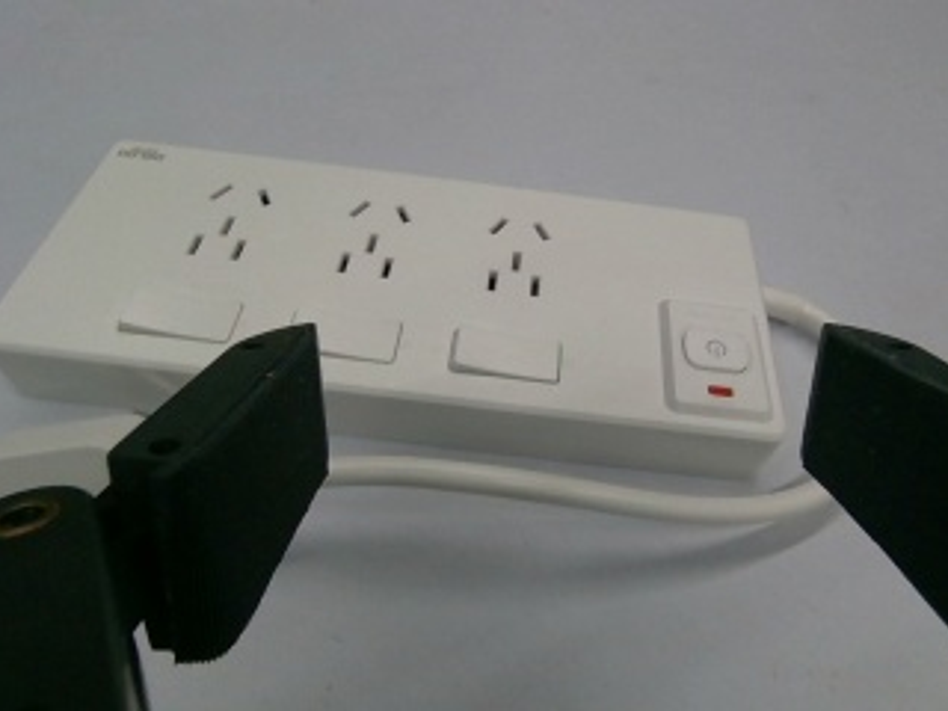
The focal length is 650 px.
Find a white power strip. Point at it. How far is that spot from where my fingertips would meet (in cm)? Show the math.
Where the fingertips would meet: at (582, 367), depth ≈ 11.2 cm
White power strip: at (543, 327), depth ≈ 18.3 cm
Forward = object depth − fingertip depth = 18.3 − 11.2 = 7.1 cm
Right of the fingertips ≈ -0.5 cm
Down from the fingertips ≈ -1.0 cm
Total distance = √(forward² + right² + down²) = √(7.1² + (-0.5)² + (-1.0)²) = 7.2 cm
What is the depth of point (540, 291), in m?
0.190
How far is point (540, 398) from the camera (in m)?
0.170
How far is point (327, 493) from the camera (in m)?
0.175
